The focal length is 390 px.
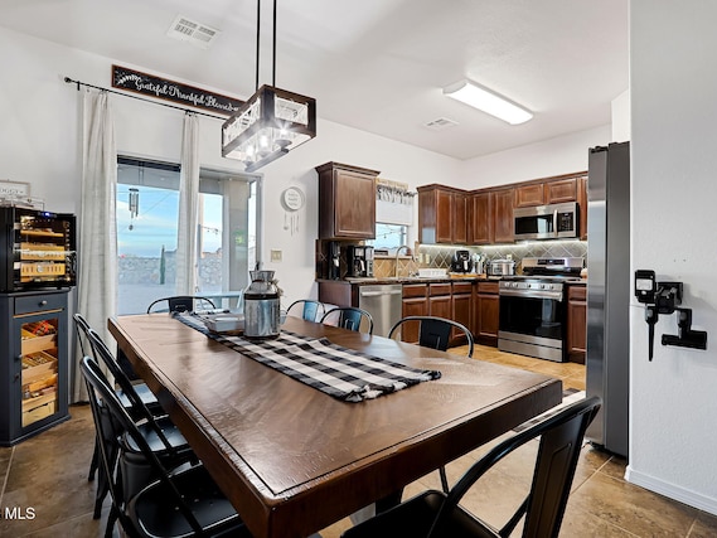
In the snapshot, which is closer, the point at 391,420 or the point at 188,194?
the point at 391,420

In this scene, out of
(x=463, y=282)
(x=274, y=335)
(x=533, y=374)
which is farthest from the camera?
(x=463, y=282)

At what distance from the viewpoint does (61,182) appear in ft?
9.94

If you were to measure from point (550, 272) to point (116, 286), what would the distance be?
4978 millimetres

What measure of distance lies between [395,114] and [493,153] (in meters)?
2.21

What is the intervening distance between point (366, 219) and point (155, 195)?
225 cm

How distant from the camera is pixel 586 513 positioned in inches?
71.1

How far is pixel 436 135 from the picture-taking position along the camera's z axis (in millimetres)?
5166

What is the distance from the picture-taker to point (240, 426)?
840 mm

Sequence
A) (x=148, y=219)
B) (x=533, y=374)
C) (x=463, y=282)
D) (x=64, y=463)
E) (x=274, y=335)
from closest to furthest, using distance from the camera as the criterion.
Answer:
1. (x=533, y=374)
2. (x=274, y=335)
3. (x=64, y=463)
4. (x=148, y=219)
5. (x=463, y=282)

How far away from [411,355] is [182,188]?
9.42 feet

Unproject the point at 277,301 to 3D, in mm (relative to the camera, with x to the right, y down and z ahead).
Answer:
(-382, 156, 1819)

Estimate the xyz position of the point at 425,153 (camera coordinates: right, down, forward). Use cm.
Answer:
(99, -172, 577)

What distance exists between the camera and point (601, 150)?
2.46 m

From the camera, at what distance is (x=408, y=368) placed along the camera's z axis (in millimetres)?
1328

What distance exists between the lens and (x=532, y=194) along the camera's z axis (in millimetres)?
5268

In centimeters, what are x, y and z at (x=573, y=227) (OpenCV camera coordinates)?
(265, -51, 483)

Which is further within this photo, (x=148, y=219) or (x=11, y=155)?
(x=148, y=219)

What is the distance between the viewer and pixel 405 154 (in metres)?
5.51

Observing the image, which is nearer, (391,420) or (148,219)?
(391,420)

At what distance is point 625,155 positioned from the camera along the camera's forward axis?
233 cm

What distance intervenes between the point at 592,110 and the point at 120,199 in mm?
5017

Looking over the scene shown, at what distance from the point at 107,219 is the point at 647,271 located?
3.67 meters
